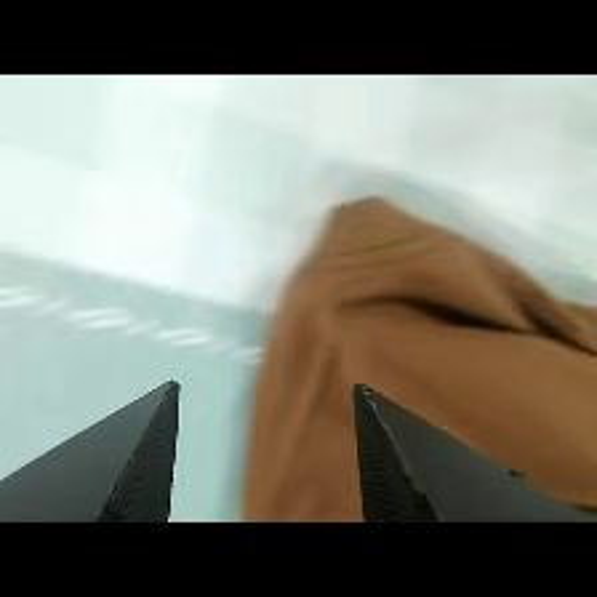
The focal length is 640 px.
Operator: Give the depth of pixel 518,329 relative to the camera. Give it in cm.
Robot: Approximately 31.3 centimetres.
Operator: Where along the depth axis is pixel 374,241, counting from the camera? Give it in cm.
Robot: Approximately 27.8 centimetres.
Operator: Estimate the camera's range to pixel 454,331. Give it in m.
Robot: Approximately 0.305 metres.
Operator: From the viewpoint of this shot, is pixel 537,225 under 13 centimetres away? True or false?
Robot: False.
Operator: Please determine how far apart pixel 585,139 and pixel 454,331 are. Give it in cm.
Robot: Approximately 11.0 centimetres.
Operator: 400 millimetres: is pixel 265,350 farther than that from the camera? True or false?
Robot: False.
